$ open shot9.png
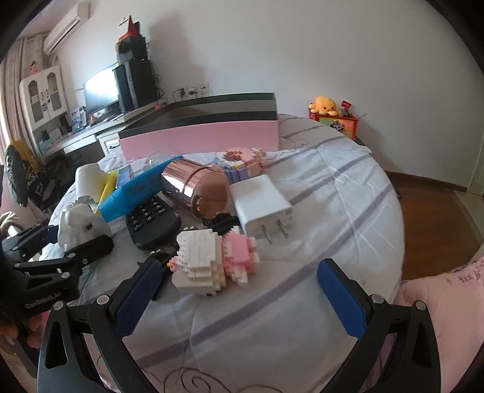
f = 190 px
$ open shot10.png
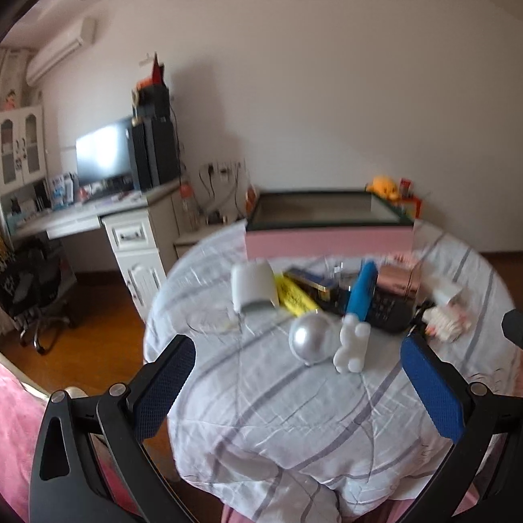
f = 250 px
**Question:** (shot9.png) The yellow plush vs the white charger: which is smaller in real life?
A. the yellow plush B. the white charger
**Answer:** B

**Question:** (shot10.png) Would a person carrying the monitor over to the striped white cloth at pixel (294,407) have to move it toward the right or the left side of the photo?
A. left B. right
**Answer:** B

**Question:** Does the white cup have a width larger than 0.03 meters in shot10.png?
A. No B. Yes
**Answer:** B

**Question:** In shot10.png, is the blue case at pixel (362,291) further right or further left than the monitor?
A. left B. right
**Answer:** B

